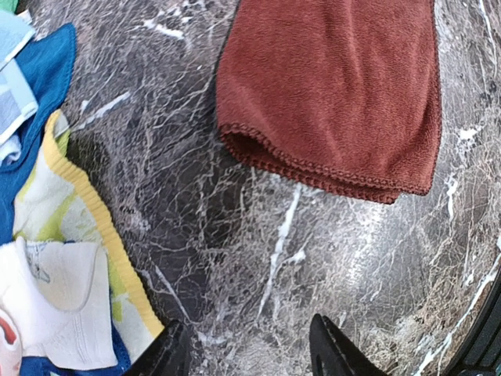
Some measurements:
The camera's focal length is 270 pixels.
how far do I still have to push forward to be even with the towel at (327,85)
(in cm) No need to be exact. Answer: Roughly 10 cm
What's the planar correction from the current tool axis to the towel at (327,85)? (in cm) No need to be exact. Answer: 5 cm right, then 8 cm up
